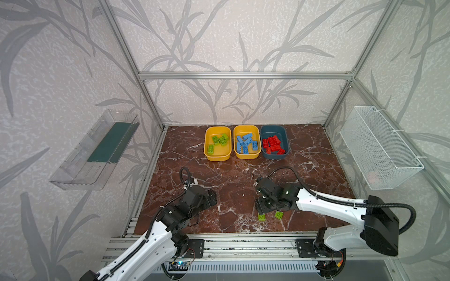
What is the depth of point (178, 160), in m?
1.05
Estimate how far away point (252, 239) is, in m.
0.79
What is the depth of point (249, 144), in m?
1.12
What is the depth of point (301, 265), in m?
0.72
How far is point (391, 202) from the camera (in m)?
0.77
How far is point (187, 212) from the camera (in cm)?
59.2
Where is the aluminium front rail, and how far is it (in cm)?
(271, 249), 76.1 cm
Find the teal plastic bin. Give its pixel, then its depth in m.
(283, 136), 1.137 m
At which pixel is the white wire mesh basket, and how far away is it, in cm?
(380, 156), 65.8 cm
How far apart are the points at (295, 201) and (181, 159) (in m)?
0.73
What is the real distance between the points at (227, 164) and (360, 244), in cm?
69.5
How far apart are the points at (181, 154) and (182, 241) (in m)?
0.54
